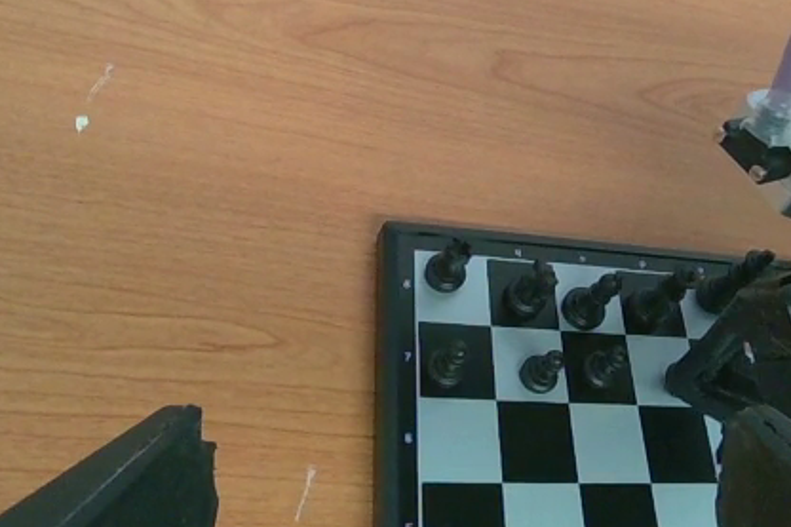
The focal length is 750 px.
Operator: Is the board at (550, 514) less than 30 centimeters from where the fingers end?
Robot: yes
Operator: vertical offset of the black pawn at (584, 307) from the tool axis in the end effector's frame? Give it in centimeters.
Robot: down by 11.0 centimeters
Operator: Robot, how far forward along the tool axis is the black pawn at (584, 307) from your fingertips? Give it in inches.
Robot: approx. 7.7 inches
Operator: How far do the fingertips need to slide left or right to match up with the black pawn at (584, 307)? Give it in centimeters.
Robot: right by 5.1 centimeters
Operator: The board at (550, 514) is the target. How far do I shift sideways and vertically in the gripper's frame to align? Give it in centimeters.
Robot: right by 3.2 centimeters, down by 15.8 centimeters
